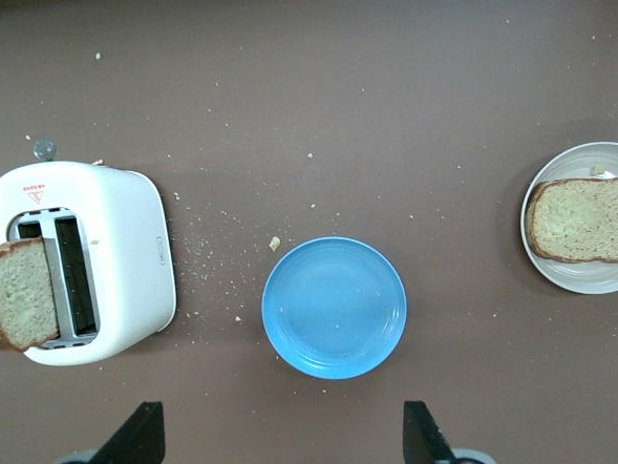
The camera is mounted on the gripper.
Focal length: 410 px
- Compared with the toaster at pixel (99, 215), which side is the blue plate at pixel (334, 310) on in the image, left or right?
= right
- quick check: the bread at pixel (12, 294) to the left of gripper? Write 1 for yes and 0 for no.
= 1
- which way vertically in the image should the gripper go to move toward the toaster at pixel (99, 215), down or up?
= up
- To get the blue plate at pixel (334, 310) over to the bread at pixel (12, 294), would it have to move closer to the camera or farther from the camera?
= closer
